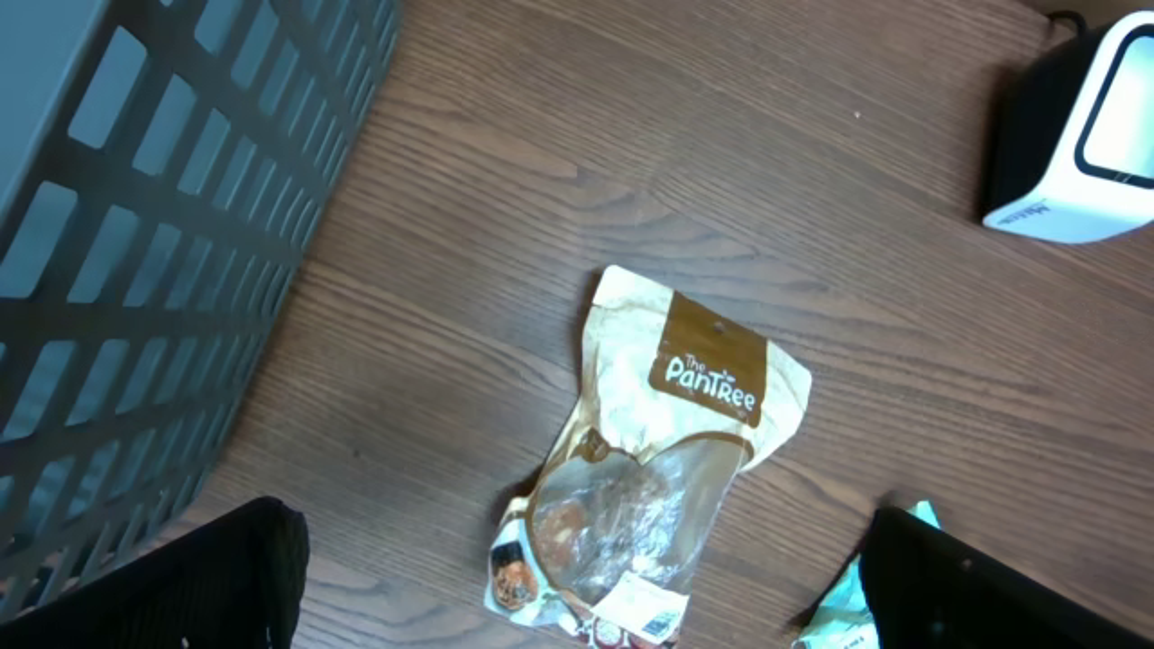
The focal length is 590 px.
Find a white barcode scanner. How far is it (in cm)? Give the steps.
Location: (1071, 172)
Opposite edges: (1068, 42), (1068, 242)
Span in pixels = 242 - 42 = 200 px
True span ≈ 13.0 cm
Distance = focal length · true span / span in pixels = 590 · 13.0 / 200 = 38.4 cm
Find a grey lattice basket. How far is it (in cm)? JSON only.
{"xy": [186, 107], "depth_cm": 16.4}
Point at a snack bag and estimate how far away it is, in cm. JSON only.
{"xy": [695, 390], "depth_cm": 33.1}
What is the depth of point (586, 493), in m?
0.338
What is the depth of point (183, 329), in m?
0.219
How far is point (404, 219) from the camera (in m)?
0.364
